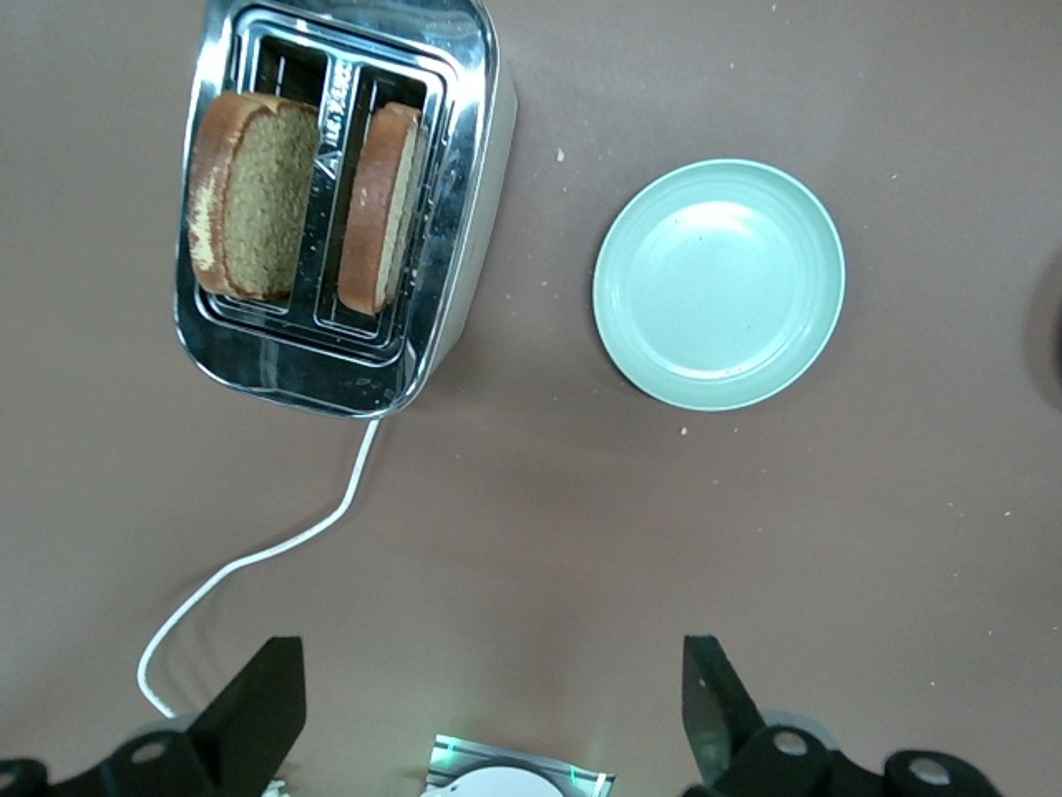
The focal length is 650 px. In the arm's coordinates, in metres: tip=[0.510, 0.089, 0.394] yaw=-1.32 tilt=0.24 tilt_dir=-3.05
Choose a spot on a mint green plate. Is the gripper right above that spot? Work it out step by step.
Mint green plate: at (720, 264)
Where the gripper would land: (541, 328)
Error right in the picture ≈ 0.147 m
Error up in the picture ≈ 0.052 m
Picture right, in the arm's axes = (cos(yaw), sin(yaw)) = (cos(-1.32), sin(-1.32)) = (0.248, -0.969)
Picture up, in the arm's axes = (-sin(yaw), cos(yaw)) = (0.969, 0.248)
Move = error right × picture right + error up × picture up = 0.147 × (0.248, -0.969) + 0.052 × (0.969, 0.248) = (0.087, -0.130) m
New position = tip + move = (0.510, 0.089) + (0.087, -0.130) = (0.597, -0.041) m
Distance to move = √(0.087² + (-0.130)²) = 0.156 m
Lined up (within 0.02 m)? 0.156 ≥ 0.02, so no
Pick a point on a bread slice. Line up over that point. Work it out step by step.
Bread slice: at (256, 141)
Where the gripper would land: (541, 328)
Error right in the picture ≈ -0.131 m
Error up in the picture ≈ 0.137 m
Picture right, in the arm's axes = (cos(yaw), sin(yaw)) = (cos(-1.32), sin(-1.32)) = (0.248, -0.969)
Picture up, in the arm's axes = (-sin(yaw), cos(yaw)) = (0.969, 0.248)
Move = error right × picture right + error up × picture up = -0.131 × (0.248, -0.969) + 0.137 × (0.969, 0.248) = (0.100, 0.161) m
New position = tip + move = (0.510, 0.089) + (0.100, 0.161) = (0.610, 0.250) m
Distance to move = √(0.100² + 0.161²) = 0.190 m
Lined up to begin with (within 0.02 m)? 0.190 ≥ 0.02, so no
